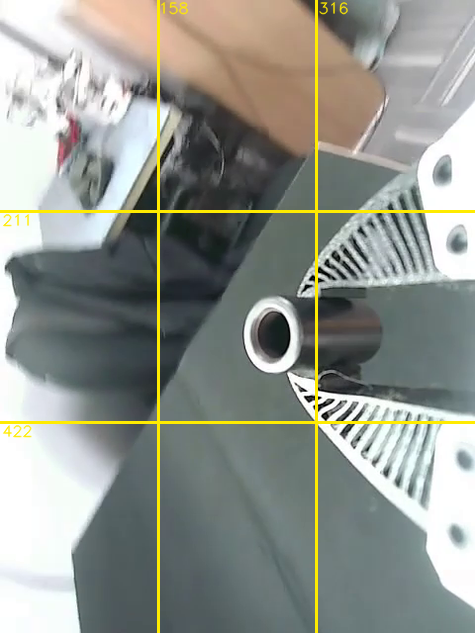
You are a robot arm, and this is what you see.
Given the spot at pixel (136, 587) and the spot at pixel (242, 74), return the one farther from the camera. The spot at pixel (242, 74) lies farther out.
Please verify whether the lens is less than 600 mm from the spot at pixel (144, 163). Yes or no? No.
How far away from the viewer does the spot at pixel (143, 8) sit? Approximately 1002 mm.
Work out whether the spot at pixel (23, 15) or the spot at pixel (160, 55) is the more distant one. the spot at pixel (23, 15)
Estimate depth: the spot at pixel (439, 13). That's 1417 mm.
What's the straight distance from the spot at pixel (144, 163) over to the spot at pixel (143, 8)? Just about 368 mm.
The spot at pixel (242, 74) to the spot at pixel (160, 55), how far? Close to 224 mm.
